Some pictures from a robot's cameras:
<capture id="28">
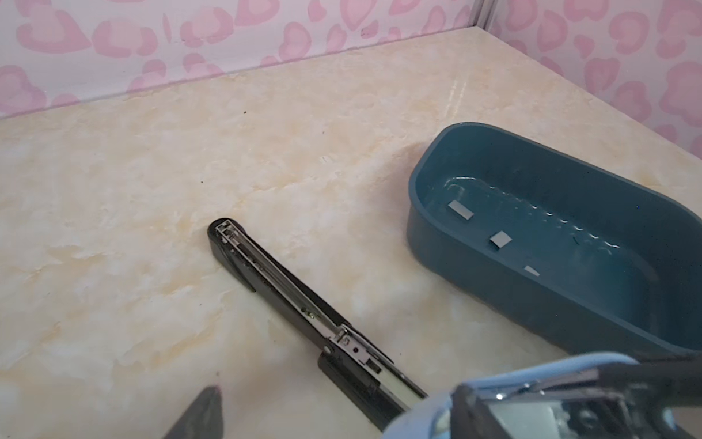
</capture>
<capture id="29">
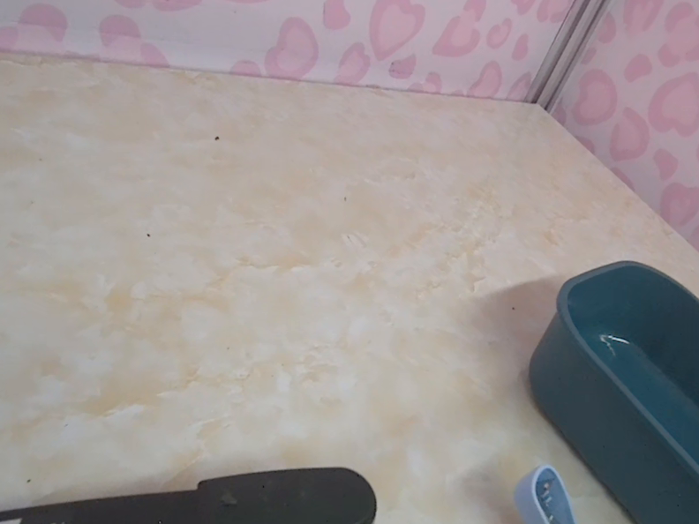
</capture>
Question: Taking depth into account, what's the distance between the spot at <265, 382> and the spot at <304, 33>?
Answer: My estimate is 404 mm.

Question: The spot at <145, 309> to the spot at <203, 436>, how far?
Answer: approx 82 mm

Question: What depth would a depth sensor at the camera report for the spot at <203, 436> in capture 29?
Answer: Estimated at 290 mm.

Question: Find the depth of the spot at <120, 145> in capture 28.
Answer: The spot at <120, 145> in capture 28 sits about 419 mm away.

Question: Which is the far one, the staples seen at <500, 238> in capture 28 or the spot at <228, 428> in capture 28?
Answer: My answer is the staples seen at <500, 238> in capture 28.

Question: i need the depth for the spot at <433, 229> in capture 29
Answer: Roughly 495 mm from the viewpoint.

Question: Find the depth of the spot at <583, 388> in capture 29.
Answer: Approximately 335 mm.

